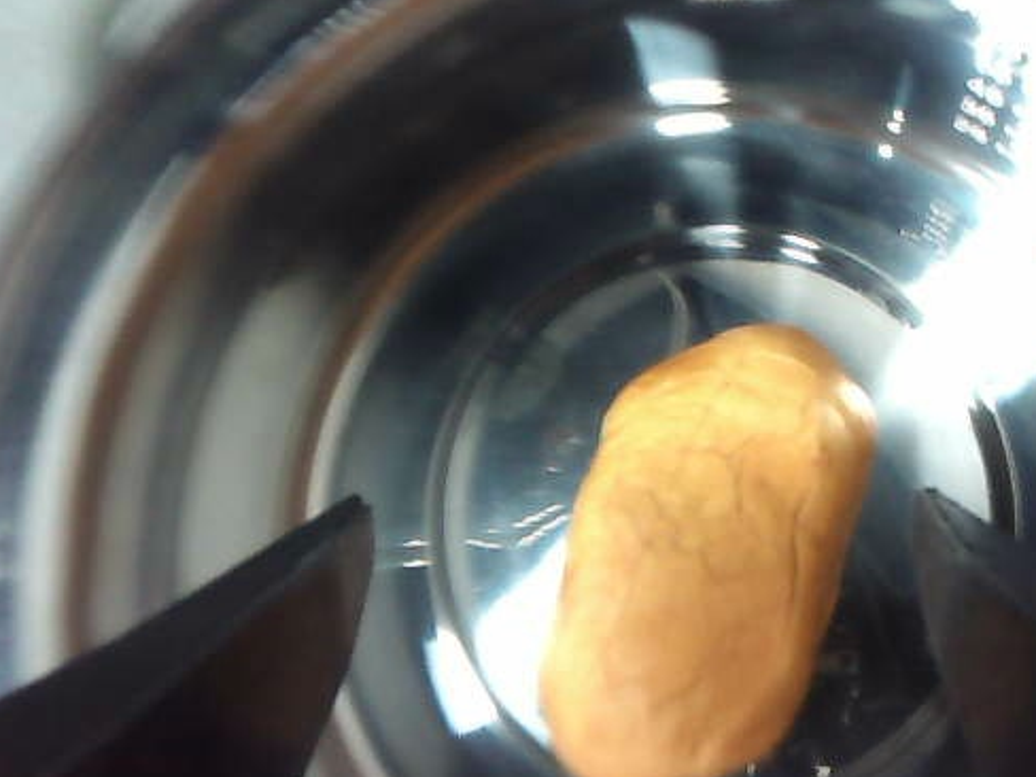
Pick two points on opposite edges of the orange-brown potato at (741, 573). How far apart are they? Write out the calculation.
Actual span ~ 4.8 cm
Edges: (568, 530), (836, 597)
Apparent span = sqrt((836 - 568)**2 + (597 - 530)**2) = 276 px
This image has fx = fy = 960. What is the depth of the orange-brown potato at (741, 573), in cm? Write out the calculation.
Depth = focal length * actual span / apparent span = 960 * 4.8 / 276 = 16.7 cm
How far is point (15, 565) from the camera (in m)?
0.16
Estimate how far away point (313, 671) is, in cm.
10.5
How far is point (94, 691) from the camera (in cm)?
7.8
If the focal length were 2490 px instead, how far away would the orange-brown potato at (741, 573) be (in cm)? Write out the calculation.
Depth = focal length * actual span / apparent span = 2490 * 4.8 / 276 = 43.3 cm
